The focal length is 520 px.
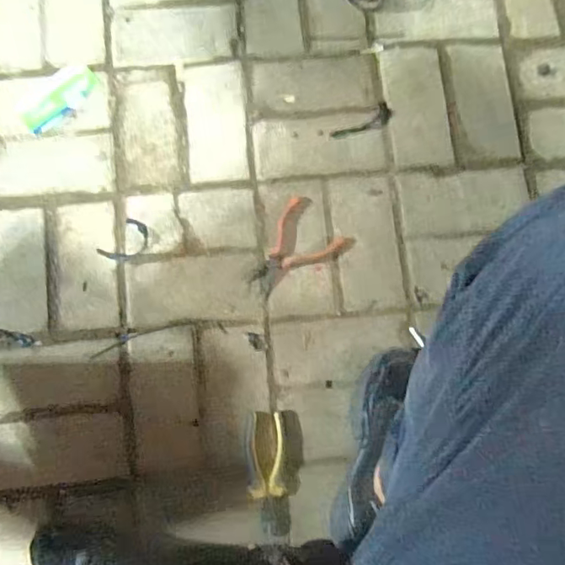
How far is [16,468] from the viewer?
63.1cm

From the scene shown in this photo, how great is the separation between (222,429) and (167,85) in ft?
1.650

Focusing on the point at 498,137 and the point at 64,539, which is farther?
the point at 498,137

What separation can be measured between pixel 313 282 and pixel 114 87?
0.409 meters

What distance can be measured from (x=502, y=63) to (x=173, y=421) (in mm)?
706

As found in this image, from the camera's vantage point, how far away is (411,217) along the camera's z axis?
0.767 m

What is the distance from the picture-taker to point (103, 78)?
0.763m

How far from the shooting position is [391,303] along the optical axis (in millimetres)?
736

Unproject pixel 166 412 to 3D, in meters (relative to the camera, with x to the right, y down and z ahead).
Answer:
(-0.156, 0.173, 0.669)

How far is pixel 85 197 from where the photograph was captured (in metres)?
0.718

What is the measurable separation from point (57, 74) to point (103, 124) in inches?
4.24

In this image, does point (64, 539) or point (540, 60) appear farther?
point (540, 60)

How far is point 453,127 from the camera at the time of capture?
805 millimetres

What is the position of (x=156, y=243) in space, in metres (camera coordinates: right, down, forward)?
(-0.179, -0.053, 0.718)

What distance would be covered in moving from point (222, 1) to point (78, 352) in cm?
56.3

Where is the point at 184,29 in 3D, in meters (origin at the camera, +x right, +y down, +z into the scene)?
(-0.149, -0.375, 0.790)

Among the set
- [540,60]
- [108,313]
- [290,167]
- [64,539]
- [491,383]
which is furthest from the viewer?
[540,60]

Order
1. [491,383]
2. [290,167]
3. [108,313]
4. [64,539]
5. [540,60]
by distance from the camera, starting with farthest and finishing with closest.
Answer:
[540,60]
[290,167]
[108,313]
[64,539]
[491,383]

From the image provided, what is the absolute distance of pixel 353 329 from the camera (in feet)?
2.381

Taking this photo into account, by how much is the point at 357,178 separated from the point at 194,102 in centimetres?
26.3

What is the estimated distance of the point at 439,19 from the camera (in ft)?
2.734

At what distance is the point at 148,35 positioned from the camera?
781 millimetres

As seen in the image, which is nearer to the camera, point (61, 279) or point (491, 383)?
point (491, 383)
